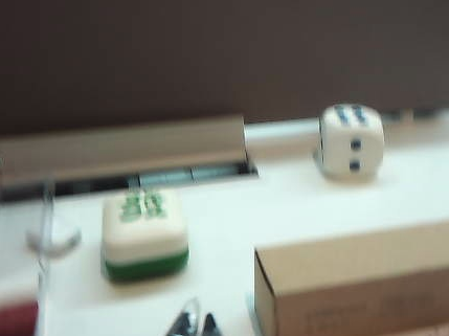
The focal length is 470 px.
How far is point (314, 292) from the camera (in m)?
0.385
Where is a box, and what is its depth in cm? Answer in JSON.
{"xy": [400, 277], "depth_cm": 40.2}
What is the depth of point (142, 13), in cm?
68.3
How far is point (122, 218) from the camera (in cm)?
48.8
